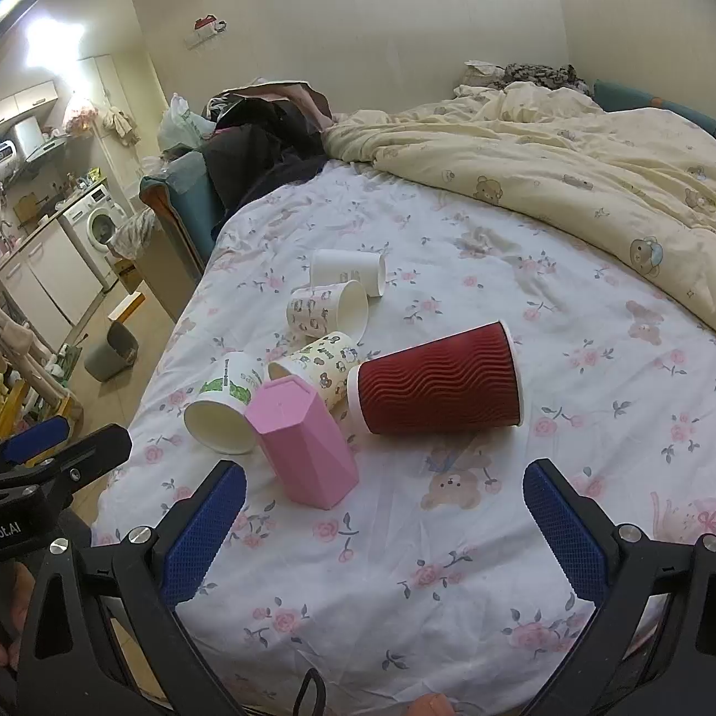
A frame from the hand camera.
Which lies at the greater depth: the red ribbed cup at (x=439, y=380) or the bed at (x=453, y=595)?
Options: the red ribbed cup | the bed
the red ribbed cup
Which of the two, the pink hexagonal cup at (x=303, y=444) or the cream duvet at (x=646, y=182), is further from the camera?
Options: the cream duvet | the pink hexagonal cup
the cream duvet
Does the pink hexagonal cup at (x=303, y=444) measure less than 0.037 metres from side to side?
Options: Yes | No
No
